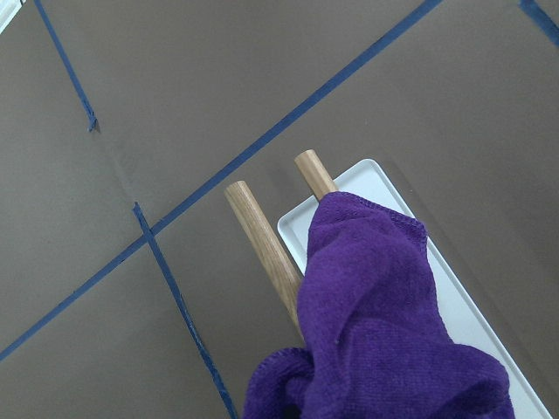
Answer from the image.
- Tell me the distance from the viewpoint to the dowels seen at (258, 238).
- I'd estimate 23.9cm.
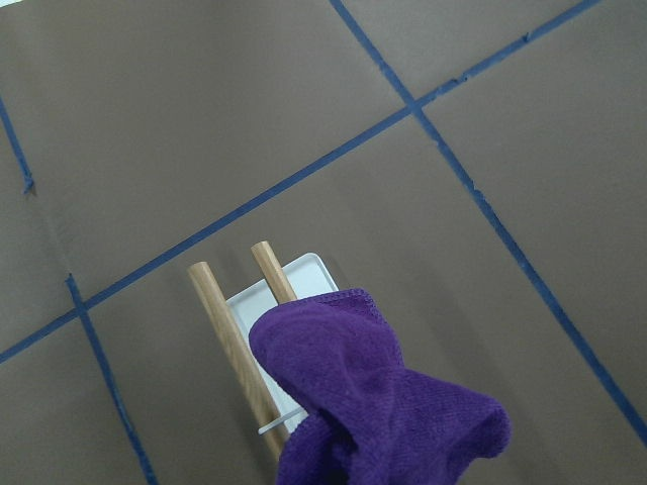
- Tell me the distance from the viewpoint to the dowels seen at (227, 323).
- I'd estimate 32.1cm.
